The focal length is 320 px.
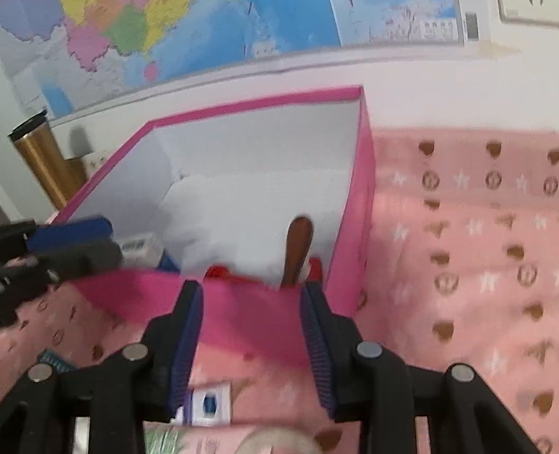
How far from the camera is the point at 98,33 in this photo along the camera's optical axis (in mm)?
368

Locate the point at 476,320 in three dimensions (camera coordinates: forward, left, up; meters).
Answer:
(0.204, -0.149, -0.072)

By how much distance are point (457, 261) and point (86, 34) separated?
572 millimetres

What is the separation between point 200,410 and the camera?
0.656ft

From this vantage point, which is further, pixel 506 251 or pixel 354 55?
pixel 354 55

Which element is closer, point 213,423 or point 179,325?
point 179,325

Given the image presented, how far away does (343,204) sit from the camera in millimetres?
320

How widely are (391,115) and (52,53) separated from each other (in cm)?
57.9

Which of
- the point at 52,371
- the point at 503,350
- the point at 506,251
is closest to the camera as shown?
the point at 52,371

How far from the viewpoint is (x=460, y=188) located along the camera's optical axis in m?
0.311

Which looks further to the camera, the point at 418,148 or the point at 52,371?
the point at 418,148

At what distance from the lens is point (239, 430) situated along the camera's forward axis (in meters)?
0.185

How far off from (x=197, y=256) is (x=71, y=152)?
522mm

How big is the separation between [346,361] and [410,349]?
6.35 inches

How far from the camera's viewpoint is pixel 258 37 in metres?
0.315

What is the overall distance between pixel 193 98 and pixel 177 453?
405 mm

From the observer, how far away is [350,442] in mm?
170

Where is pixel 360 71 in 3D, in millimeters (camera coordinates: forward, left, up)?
(305, -88, 161)

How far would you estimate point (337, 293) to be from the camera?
0.167 metres

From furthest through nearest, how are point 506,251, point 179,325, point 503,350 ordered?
point 506,251, point 503,350, point 179,325

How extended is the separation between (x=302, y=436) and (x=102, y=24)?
0.539m

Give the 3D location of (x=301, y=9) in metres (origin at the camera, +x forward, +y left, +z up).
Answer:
(0.278, -0.027, 0.221)

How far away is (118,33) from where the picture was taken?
0.360 metres
